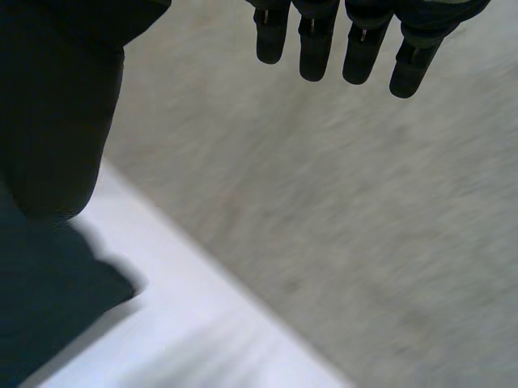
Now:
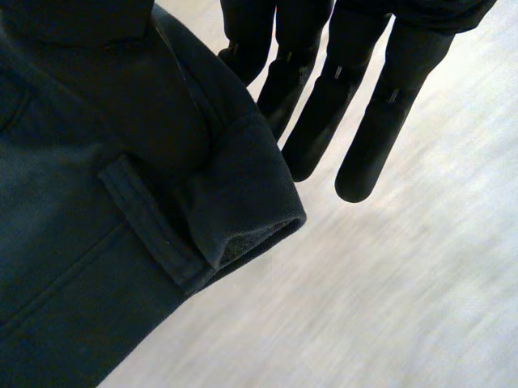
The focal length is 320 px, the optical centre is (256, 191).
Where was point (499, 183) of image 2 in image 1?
out of view
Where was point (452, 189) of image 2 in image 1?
out of view
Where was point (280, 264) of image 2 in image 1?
[414, 137]
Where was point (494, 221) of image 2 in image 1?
out of view
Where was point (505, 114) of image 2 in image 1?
out of view
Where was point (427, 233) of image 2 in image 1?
out of view
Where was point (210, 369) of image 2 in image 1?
[356, 238]
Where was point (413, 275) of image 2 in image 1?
out of view
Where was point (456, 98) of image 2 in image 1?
out of view
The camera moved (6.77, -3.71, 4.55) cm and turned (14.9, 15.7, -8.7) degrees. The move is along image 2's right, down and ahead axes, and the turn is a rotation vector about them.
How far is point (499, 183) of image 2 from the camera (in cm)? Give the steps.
Match in image 1: out of view, so can't triangulate
Depth by eye ≈ 54.2 cm
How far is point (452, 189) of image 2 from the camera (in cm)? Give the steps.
Match in image 1: out of view, so can't triangulate
Depth by eye ≈ 54.5 cm
